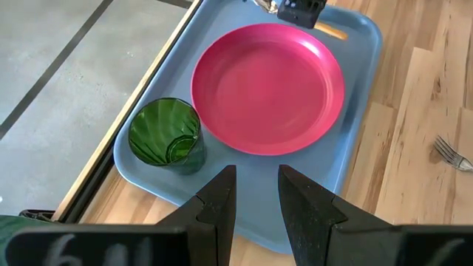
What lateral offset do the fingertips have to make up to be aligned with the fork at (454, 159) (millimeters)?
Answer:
Right 325 millimeters
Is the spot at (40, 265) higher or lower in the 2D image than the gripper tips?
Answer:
Lower
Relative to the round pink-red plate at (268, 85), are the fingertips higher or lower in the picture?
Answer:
Lower
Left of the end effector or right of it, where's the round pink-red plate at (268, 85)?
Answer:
Right
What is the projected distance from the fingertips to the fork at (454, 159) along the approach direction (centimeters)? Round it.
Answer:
Around 24 centimeters
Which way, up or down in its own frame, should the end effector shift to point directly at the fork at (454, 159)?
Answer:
Down
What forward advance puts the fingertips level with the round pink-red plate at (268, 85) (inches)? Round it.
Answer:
Around 13 inches
